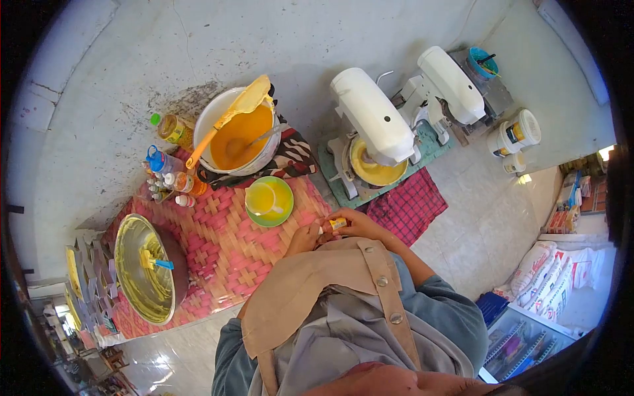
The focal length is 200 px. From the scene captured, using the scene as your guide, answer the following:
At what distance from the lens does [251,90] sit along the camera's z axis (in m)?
0.48

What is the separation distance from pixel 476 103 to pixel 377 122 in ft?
1.76

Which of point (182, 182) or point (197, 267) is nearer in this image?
point (182, 182)

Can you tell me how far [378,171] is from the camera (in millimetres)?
915

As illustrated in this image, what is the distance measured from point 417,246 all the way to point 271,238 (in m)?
1.07

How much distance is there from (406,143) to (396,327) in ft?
1.97

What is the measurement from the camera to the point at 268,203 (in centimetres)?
49.7

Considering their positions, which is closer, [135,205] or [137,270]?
[137,270]

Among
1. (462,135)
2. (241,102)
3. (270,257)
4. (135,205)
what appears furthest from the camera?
(462,135)

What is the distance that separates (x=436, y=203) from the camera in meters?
1.24

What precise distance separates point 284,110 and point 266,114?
0.26 metres

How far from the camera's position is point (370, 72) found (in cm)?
84.5

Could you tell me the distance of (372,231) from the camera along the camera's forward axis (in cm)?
43.1

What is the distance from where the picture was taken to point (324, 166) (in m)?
1.30

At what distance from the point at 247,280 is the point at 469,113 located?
1.12 meters

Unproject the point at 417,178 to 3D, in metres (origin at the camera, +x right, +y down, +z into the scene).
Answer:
(0.709, -0.121, 1.248)

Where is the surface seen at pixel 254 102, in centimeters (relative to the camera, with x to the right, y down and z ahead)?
(-15.4, -24.6, 47.4)

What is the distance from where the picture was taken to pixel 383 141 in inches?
25.07

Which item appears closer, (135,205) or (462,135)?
(135,205)

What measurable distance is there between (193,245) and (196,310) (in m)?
0.26

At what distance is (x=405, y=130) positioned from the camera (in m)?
0.62

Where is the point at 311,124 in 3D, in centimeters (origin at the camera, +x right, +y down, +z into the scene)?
(-1.1, -40.4, 109.5)

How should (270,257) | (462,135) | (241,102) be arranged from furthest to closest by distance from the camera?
1. (462,135)
2. (270,257)
3. (241,102)
